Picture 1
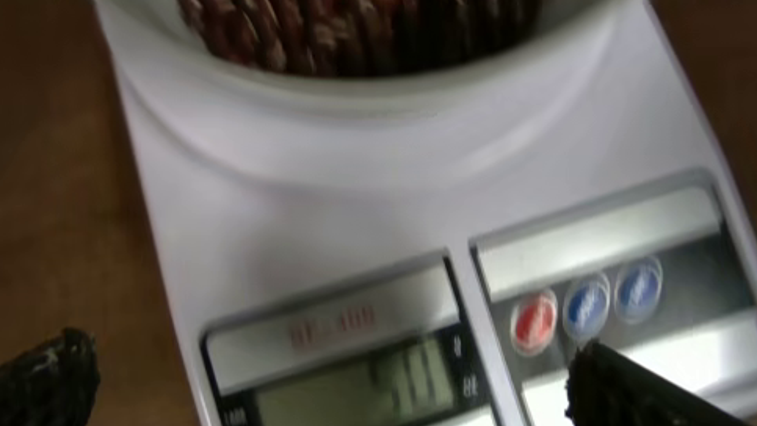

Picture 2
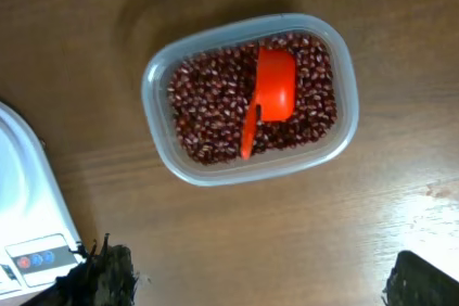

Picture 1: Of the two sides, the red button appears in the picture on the right.
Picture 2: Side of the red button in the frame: left.
